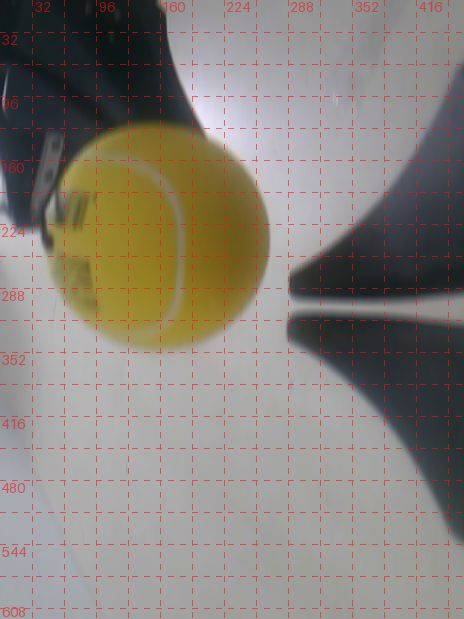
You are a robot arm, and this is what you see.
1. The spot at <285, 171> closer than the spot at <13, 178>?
Nope
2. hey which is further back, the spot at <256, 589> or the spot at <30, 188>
The spot at <256, 589>
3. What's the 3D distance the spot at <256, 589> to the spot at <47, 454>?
48.7 centimeters
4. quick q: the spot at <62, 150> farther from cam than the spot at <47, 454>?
Nope
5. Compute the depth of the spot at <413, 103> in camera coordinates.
30.3 centimeters
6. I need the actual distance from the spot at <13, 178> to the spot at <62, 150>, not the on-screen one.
2.5 centimeters
